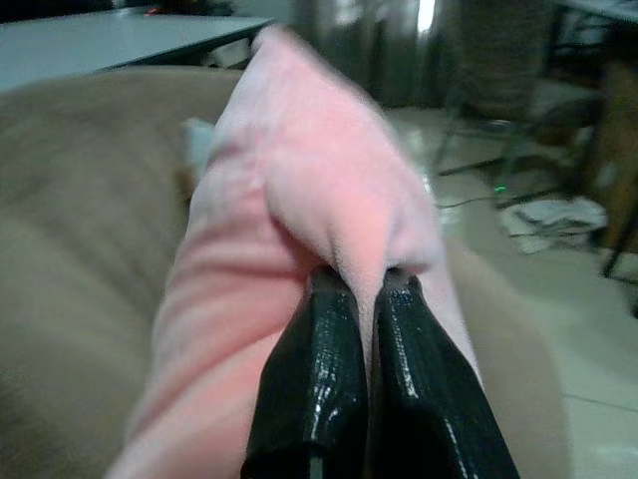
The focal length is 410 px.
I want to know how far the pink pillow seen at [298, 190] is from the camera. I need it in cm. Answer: 11.3 cm
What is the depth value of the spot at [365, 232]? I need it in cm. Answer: 8.9 cm
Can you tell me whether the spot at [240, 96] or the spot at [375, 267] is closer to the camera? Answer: The spot at [375, 267]
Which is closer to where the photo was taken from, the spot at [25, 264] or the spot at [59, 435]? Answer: The spot at [59, 435]
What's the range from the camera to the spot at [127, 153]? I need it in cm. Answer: 51.4 cm
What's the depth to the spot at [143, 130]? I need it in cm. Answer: 54.9 cm
